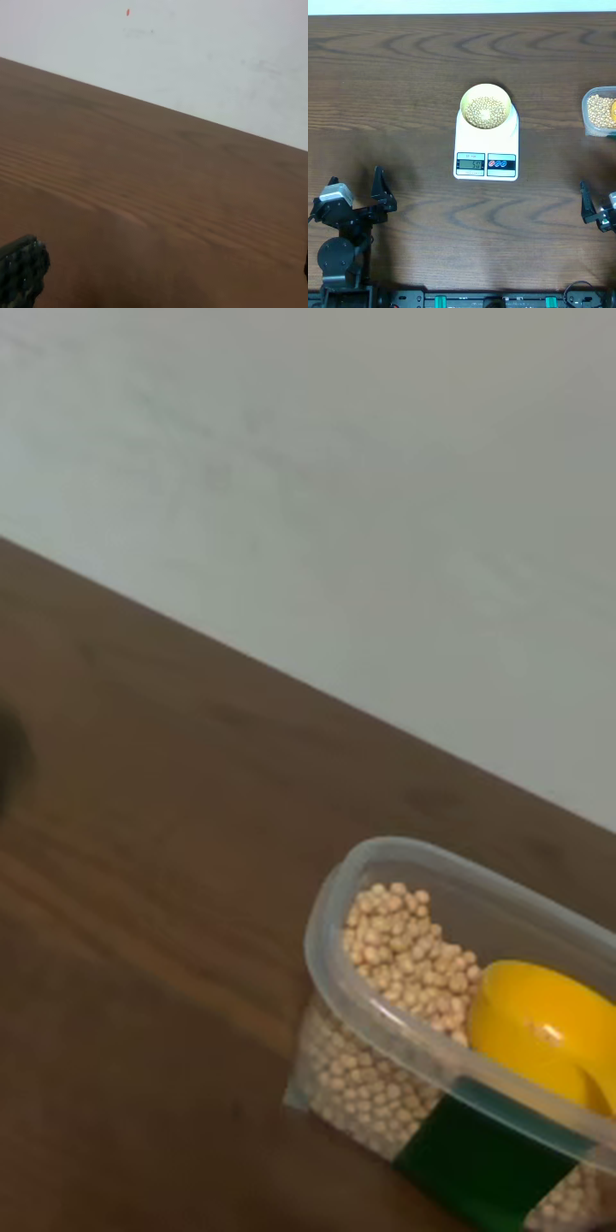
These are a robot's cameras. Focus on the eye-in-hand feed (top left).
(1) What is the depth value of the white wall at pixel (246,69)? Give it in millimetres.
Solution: 543 millimetres
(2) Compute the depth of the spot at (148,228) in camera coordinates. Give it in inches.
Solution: 12.5 inches
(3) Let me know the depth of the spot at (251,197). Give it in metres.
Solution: 0.403 metres
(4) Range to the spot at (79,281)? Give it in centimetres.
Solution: 25.0 centimetres
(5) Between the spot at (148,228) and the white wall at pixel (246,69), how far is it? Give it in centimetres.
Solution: 39.1 centimetres
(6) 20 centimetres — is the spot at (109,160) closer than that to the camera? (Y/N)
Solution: N
